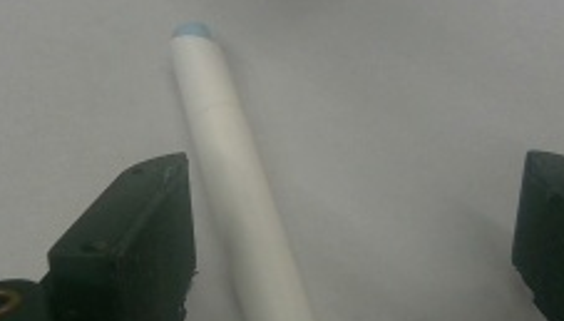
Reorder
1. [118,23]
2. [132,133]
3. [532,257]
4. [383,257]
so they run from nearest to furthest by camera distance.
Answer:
[532,257]
[383,257]
[132,133]
[118,23]

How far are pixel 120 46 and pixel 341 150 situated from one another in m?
0.070

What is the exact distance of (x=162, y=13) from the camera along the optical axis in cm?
15.7

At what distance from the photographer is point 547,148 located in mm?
119

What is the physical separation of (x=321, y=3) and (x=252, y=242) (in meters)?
0.074

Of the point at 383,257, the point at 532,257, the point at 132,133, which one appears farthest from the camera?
the point at 132,133

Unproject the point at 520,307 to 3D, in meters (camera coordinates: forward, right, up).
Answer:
(0.102, 0.047, -0.029)

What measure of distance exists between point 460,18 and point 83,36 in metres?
0.104

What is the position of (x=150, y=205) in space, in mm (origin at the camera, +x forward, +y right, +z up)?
(80, -19, -7)

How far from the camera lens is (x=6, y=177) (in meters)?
0.136

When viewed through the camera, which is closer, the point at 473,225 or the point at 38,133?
the point at 473,225

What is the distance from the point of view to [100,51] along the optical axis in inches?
6.04

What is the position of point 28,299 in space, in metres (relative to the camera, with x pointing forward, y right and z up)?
(0.066, -0.030, -0.017)

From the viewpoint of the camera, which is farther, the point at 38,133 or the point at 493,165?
the point at 38,133

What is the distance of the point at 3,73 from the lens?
154 millimetres

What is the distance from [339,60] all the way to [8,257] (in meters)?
0.091

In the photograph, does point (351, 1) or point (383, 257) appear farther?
point (351, 1)

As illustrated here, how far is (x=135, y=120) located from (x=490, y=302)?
0.094 m

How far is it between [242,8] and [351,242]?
7.6 cm

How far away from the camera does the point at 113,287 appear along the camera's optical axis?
0.067 meters

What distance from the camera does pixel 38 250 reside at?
4.90 inches

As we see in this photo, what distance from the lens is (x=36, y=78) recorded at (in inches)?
5.97

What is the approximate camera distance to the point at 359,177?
0.400 ft
